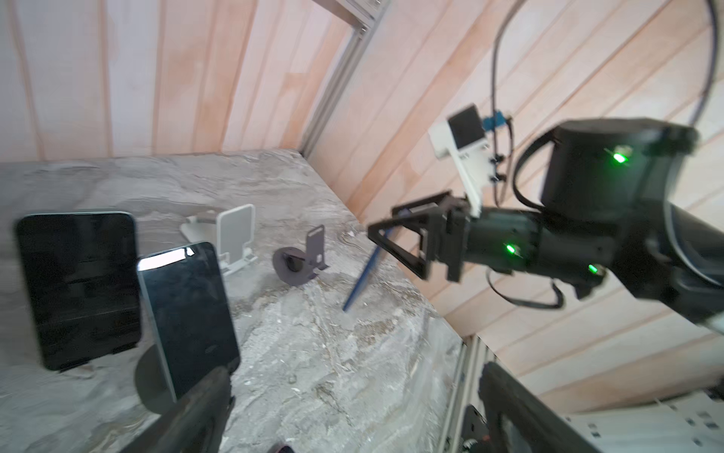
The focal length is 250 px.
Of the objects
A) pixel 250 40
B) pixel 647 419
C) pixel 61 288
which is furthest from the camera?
pixel 250 40

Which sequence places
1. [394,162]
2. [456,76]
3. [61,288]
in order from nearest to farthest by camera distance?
1. [61,288]
2. [456,76]
3. [394,162]

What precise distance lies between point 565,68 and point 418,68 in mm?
295

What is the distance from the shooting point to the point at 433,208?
9.17 inches

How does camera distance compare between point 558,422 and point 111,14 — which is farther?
point 111,14

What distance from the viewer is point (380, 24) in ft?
2.061

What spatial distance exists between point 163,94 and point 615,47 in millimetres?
805

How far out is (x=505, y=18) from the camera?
1.702 ft

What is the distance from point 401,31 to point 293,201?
46.6cm

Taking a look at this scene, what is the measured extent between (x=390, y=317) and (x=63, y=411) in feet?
1.582

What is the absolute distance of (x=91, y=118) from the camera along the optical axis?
0.384m

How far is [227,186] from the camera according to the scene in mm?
532

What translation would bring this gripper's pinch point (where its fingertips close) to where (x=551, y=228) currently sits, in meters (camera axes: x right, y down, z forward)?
(0.170, -0.055, 0.124)

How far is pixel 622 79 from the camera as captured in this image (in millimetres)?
465

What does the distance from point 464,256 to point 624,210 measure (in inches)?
4.52

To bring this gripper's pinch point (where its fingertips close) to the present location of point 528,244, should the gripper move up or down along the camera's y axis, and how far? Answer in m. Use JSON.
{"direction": "up", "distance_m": 0.043}

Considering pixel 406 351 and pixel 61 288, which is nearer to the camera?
pixel 61 288

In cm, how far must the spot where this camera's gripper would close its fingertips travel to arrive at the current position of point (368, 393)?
38.9

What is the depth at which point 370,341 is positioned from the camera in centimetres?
49.4

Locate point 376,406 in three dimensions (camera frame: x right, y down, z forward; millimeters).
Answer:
(36, 268, 422)

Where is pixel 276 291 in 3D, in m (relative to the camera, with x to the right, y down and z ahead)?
(-0.137, 0.095, 0.447)

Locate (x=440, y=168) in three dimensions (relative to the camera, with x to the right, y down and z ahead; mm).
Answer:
(224, -160, 660)

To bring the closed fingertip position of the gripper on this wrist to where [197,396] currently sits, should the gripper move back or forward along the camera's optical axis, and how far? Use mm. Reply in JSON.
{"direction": "back", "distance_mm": 17}

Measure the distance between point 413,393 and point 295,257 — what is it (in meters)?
0.330

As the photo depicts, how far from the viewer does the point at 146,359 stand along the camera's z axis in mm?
296

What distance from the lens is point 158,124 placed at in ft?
1.505

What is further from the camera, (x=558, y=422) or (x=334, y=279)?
(x=334, y=279)
